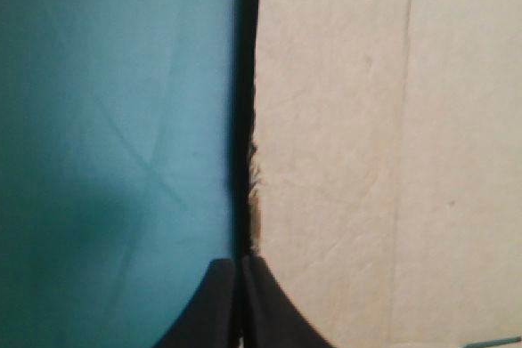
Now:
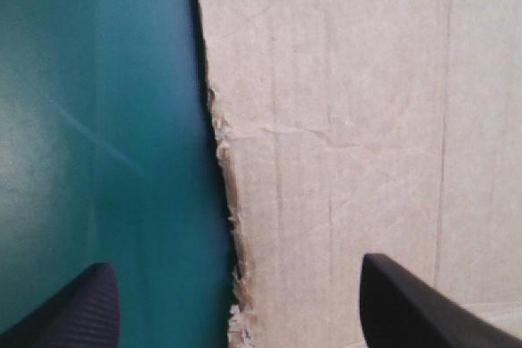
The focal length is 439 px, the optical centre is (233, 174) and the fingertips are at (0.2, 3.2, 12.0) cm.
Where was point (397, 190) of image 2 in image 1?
[367, 242]
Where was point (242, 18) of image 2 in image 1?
[279, 99]
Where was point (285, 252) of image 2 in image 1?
[290, 281]
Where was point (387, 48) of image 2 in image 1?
[366, 138]
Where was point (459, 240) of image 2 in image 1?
[405, 288]
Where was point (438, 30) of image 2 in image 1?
[396, 133]
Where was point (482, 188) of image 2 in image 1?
[420, 249]
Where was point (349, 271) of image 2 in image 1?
[333, 304]
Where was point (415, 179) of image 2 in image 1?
[379, 235]
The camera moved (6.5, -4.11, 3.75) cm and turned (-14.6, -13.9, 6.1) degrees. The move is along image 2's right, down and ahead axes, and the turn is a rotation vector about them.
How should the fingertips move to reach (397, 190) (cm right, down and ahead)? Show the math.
In image 1: (367, 242)
Lens distortion: small
Without the rotation = (367, 242) rotated by (14.6, 13.9, -6.1) degrees = (496, 108)
Parallax in x = 496 - 397 = 99 px
Pixels from centre = 496 - 233 = 263 px
Depth = (focal length * move right - pixels from centre * move ahead) / parallax = (439 * 6.5 - 263 * 3.75) / 99 = (2853.5 - 986.25) / 99 = 1867.25 / 99 = 18.9 cm
Right of the camera = (x - centre x) * depth / focal length = (397 - 233) * 18.9 / 439 = 7.1 cm
Down from the camera = (y - centre y) * depth / focal length = (190 - 174) * 18.9 / 439 = 0.7 cm
From the fingertips = (right, down, depth) - fingertips = (7.1, 0.7, 18.9) - (0.2, 3.2, 12.0) = (6.9, -2.5, 6.9) cm
If I closed now, would that point be between the fingertips? no
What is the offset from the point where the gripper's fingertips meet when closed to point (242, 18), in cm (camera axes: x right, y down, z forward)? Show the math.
In image 1: (279, 99)
Lens distortion: small
Without the rotation = (279, 99) rotated by (14.6, 13.9, -6.1) degrees = (385, -44)
Parallax in x = 385 - 242 = 143 px
Pixels from centre = 385 - 233 = 152 px
Depth = (focal length * move right - pixels from centre * move ahead) / parallax = (439 * 6.5 - 152 * 3.75) / 143 = (2853.5 - 570) / 143 = 2283.5 / 143 = 16.0 cm
Right of the camera = (x - centre x) * depth / focal length = (242 - 233) * 16.0 / 439 = 0.3 cm
Down from the camera = (y - centre y) * depth / focal length = (18 - 174) * 16.0 / 439 = -5.7 cm
From the fingertips = (right, down, depth) - fingertips = (0.3, -5.7, 16.0) - (0.2, 3.2, 12.0) = (0.1, -8.9, 4.0) cm
If I closed now, would that point be between the fingertips? no
